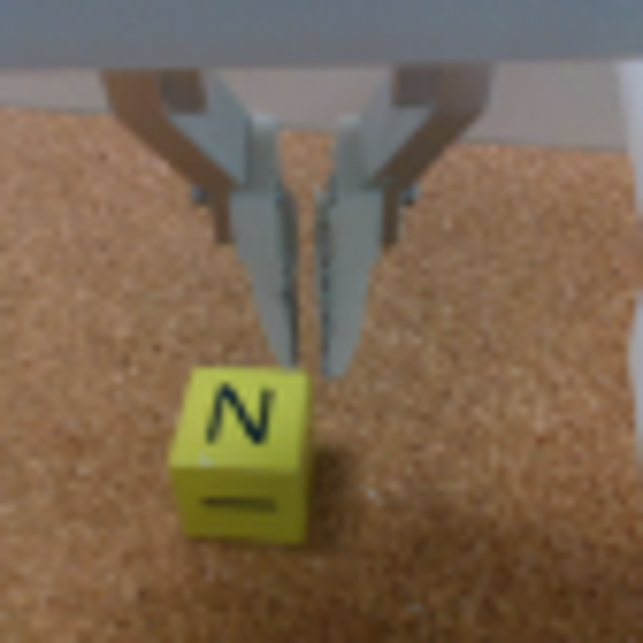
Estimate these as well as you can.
<question>Quick one: depth of the spot at pixel (x=593, y=616)?</question>
<answer>Approximately 21.1 cm</answer>
<question>Guess how far the spot at pixel (x=325, y=432) is from the lens.</question>
<answer>Approximately 25.6 cm</answer>
<question>is the spot at pixel (x=616, y=310) more distant from the lens than the spot at pixel (x=363, y=570)
(Y/N)</question>
<answer>Y</answer>
<question>Could you work out the distance between the spot at pixel (x=325, y=432) and the spot at pixel (x=363, y=570)?</question>
<answer>Approximately 4.9 cm</answer>
<question>Give the depth of the spot at pixel (x=577, y=256) relative to the camera.</question>
<answer>Approximately 31.5 cm</answer>
<question>Tell me the distance between the camera and the spot at pixel (x=126, y=233).</question>
<answer>Approximately 33.0 cm</answer>
<question>What depth does the camera see the spot at pixel (x=195, y=225) at?</question>
<answer>Approximately 33.3 cm</answer>
